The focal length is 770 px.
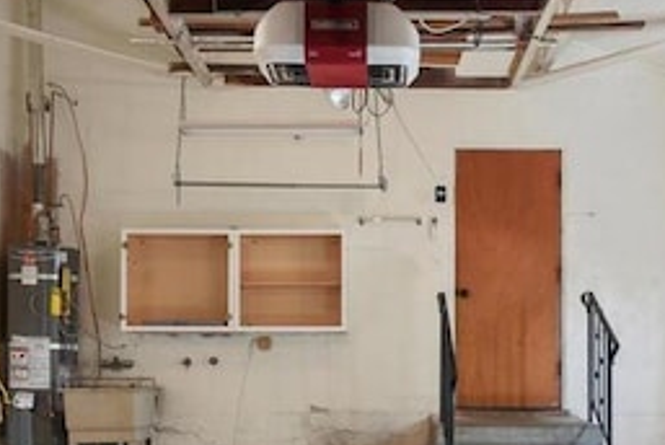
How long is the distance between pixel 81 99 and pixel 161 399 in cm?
250

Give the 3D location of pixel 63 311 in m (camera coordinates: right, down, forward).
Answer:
(-1.94, 0.68, 5.70)

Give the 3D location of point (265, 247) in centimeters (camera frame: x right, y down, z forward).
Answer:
(-51, 22, 616)

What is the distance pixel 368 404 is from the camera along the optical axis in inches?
235

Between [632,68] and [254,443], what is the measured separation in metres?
4.28

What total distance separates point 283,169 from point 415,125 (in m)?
1.12

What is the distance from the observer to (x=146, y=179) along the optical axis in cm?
643

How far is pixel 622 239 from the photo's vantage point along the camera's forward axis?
6073 mm

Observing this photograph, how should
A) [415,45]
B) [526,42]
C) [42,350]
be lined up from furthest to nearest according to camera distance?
[42,350]
[526,42]
[415,45]

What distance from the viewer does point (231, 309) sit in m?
5.84

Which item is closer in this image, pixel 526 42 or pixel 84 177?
pixel 526 42

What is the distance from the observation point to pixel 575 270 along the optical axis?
604 centimetres

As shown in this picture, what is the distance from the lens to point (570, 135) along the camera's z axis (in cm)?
624

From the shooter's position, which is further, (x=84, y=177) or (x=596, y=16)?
(x=84, y=177)

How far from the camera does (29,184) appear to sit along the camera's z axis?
636 centimetres

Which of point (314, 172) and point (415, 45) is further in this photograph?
point (314, 172)

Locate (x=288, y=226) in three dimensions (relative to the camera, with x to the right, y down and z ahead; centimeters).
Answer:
(-33, 6, 625)

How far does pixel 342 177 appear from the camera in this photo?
6307mm

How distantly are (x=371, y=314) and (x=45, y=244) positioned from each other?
97.2 inches

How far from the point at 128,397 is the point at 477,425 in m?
2.50

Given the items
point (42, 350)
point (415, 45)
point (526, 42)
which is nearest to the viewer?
point (415, 45)

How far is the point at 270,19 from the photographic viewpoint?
325cm

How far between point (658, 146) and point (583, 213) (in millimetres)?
823
